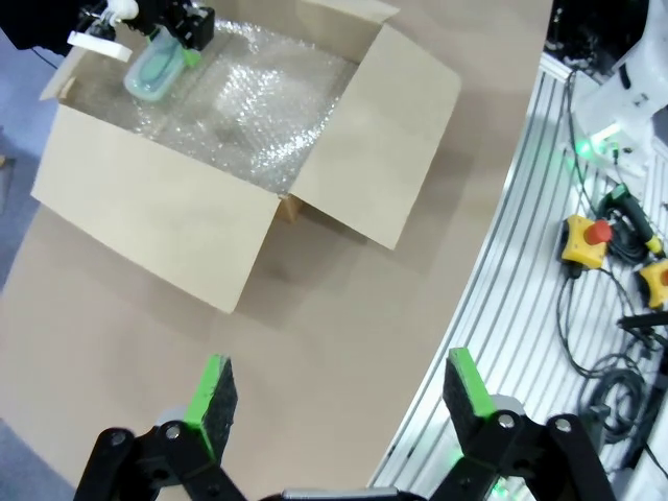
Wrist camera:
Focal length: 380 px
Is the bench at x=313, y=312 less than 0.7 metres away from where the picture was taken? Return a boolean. True
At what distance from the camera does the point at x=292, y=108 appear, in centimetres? 46.7
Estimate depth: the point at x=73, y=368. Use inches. 16.1
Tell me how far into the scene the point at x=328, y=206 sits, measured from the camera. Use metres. 0.357
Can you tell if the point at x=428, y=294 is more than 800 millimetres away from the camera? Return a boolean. False
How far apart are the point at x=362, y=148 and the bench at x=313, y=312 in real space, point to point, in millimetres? 196
